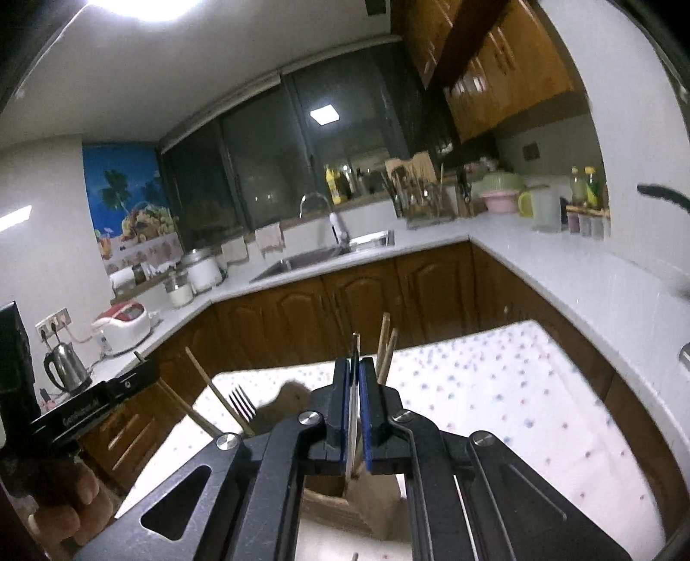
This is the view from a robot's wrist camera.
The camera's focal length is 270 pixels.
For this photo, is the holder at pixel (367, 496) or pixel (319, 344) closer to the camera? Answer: The holder at pixel (367, 496).
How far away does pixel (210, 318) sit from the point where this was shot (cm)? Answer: Approximately 138.8 cm.
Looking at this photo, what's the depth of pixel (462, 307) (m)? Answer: Approximately 1.206 m.
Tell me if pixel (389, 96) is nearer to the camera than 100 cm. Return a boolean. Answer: False
